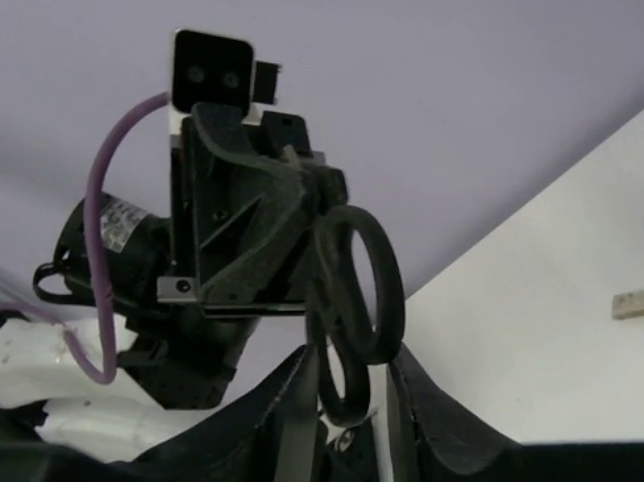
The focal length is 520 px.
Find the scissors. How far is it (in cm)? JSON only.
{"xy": [336, 307], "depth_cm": 13.5}
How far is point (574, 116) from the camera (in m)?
0.624
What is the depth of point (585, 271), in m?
0.511
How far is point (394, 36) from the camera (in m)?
0.562
